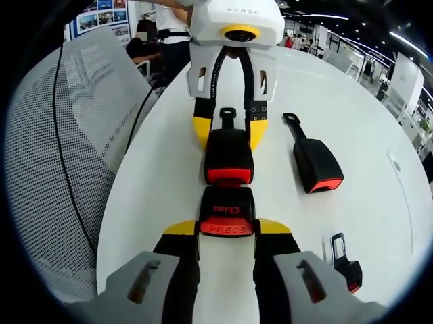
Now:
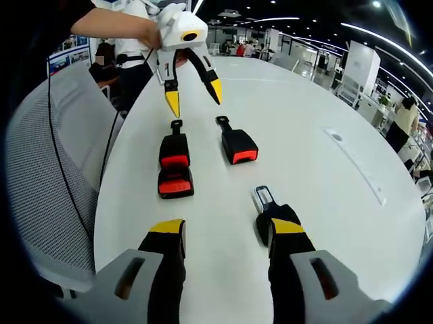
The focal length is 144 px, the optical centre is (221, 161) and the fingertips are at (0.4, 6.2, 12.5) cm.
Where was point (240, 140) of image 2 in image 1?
[322, 159]
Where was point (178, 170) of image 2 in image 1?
[236, 198]
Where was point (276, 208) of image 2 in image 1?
[346, 265]
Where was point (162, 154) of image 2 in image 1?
[209, 160]
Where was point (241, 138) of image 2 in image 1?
[322, 154]
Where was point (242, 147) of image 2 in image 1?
[326, 172]
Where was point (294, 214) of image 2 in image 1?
[361, 275]
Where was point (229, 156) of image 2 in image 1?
[304, 179]
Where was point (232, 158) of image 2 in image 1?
[311, 185]
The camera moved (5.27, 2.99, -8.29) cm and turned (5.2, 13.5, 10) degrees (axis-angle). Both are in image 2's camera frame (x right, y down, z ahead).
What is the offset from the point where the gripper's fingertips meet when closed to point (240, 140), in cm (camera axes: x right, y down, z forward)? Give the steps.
In image 1: (322, 159)
Lens distortion: too large to triangulate
Depth by eye ≈ 24.8 cm
Right of the camera = (x - centre x) × depth / focal length = (240 - 221) × 24.8 / 144 = 3.3 cm
Down from the camera = (y - centre y) × depth / focal length = (140 - 161) × 24.8 / 144 = -3.6 cm
Offset = (right, down, depth) - fingertips = (3.3, -3.6, 24.8) - (0.4, 6.2, 12.5) = (2.9, -9.8, 12.3) cm
If I closed now, would that point be between the fingertips? no
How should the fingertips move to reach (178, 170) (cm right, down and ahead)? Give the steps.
In image 1: (236, 198)
Lens distortion: small
Corrected for the turn = (236, 198) rotated by (-5.2, -13.5, -10) degrees = (210, 212)
Parallax in y = 212 - 170 = 42 px
Pixels from centre = 212 - 161 = 51 px
Depth = (focal length × move down - pixels from centre × move ahead) / parallax = (144 × 2.99 - 51 × (-8.29)) / 42 = (430.56 - (-422.79)) / 42 = 853.35 / 42 = 20.3 cm
Right of the camera = (x - centre x) × depth / focal length = (178 - 221) × 20.3 / 144 = -6.1 cm
Down from the camera = (y - centre y) × depth / focal length = (170 - 161) × 20.3 / 144 = 1.3 cm
Offset = (right, down, depth) - fingertips = (-6.1, 1.3, 20.3) - (0.4, 6.2, 12.5) = (-6.5, -4.9, 7.8) cm
If I closed now, would that point be between the fingertips? no
